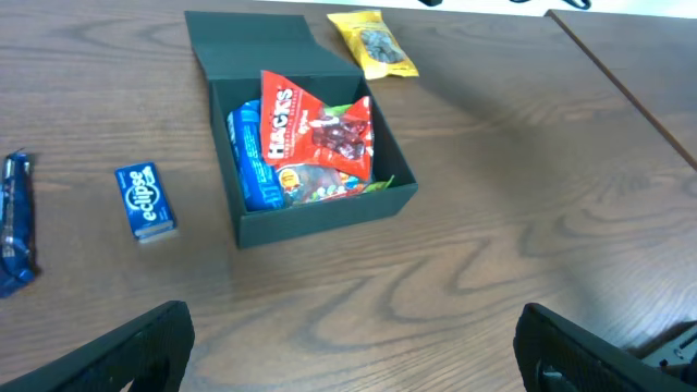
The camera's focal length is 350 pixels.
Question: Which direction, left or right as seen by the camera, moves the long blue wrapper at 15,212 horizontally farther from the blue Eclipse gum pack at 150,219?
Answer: left

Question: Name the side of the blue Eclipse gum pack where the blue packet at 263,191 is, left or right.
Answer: right

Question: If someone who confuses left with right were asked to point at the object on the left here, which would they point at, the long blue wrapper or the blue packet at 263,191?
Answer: the blue packet

